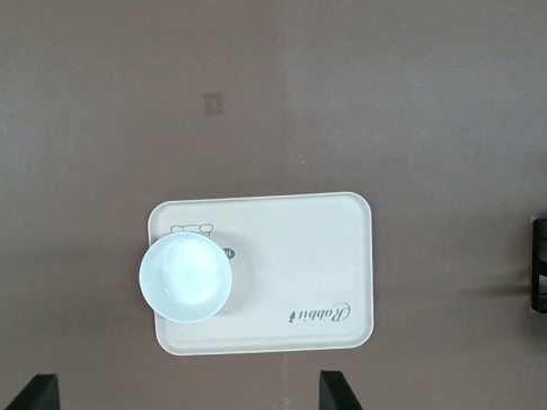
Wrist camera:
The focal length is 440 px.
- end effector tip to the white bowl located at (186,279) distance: 44cm.
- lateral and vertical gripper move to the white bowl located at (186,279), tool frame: 4cm to the left; 7cm down.
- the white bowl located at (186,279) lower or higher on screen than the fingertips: Higher.
